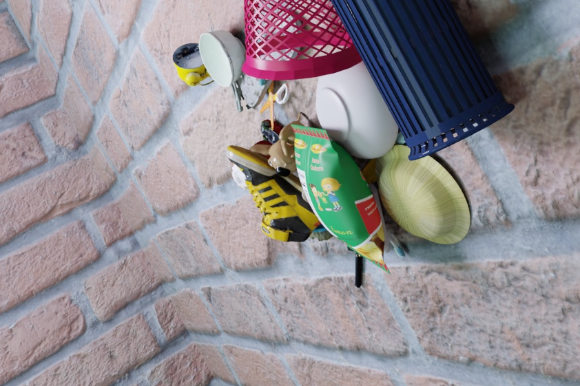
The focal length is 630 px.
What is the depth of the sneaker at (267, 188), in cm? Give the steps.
Edge pixels: (242, 147), (300, 242)
Physical size parallel to the image plane ≈ 22.0 cm
Size in the image = √((300 − 242)² + (242 − 147)²) = 111 px
Depth = focal length × physical size ÷ size in the image = 630 × 22.0 ÷ 111 = 124.9 cm
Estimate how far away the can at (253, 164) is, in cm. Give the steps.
Edge pixels: (237, 146), (246, 188)
Physical size parallel to the image plane ≈ 9.4 cm
Size in the image = √((246 − 237)² + (188 − 146)²) = 43 px
Depth = focal length × physical size ÷ size in the image = 630 × 9.4 ÷ 43 = 137.7 cm
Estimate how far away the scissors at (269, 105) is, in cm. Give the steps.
Edge pixels: (287, 84), (271, 128)
Physical size parallel to the image plane ≈ 9.0 cm
Size in the image = √((287 − 271)² + (128 − 84)²) = 47 px
Depth = focal length × physical size ÷ size in the image = 630 × 9.0 ÷ 47 = 120.6 cm
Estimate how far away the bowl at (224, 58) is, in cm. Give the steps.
Edge pixels: (222, 30), (222, 86)
Physical size parallel to the image plane ≈ 11.4 cm
Size in the image = 86 − 30 = 56 px
Depth = focal length × physical size ÷ size in the image = 630 × 11.4 ÷ 56 = 128.2 cm
